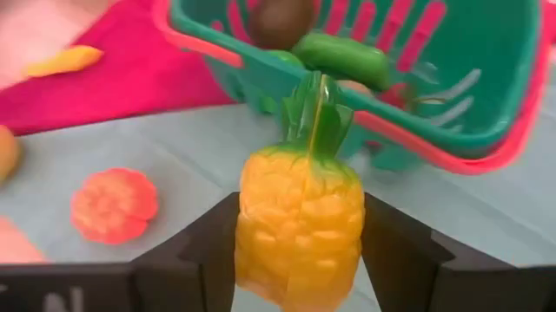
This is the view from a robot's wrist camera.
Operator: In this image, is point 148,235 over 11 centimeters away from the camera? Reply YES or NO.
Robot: YES
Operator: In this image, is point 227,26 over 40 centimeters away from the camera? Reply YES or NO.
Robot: NO
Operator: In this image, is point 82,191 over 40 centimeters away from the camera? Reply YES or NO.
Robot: NO
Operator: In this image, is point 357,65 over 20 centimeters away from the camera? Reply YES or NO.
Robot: YES
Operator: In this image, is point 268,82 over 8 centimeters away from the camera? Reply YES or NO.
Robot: YES
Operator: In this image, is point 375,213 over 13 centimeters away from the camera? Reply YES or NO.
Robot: NO
